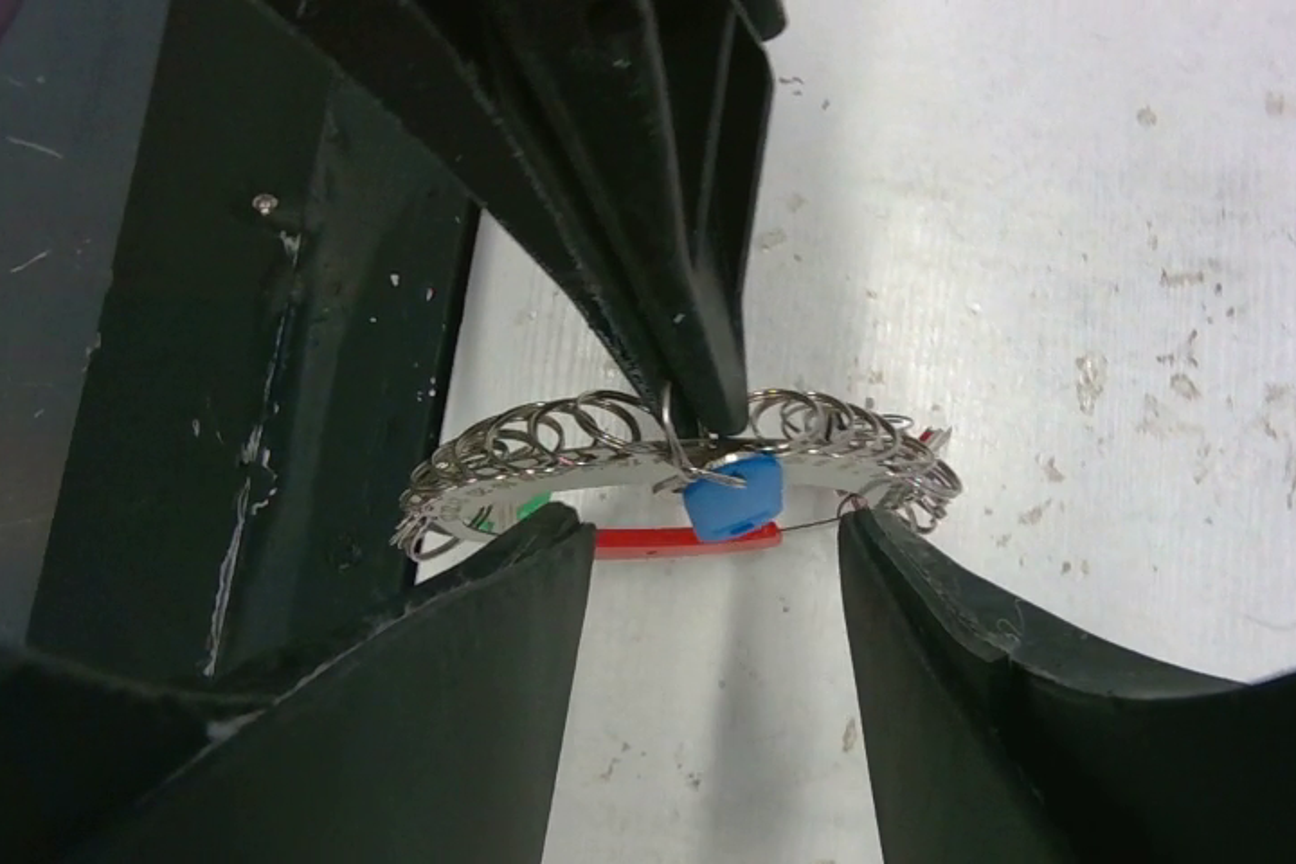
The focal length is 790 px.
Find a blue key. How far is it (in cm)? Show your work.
Pixel: (729, 512)
Edge pixels: (690, 517), (782, 481)
Size in the image = sqrt((782 - 690)^2 + (517 - 481)^2) = 99 px
Real size ≈ 2.1 cm
Depth = focal length * real size / size in the image = 790 * 2.1 / 99 = 16.8 cm
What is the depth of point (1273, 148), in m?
0.281
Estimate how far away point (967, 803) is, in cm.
7.4
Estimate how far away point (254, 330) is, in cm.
28.7
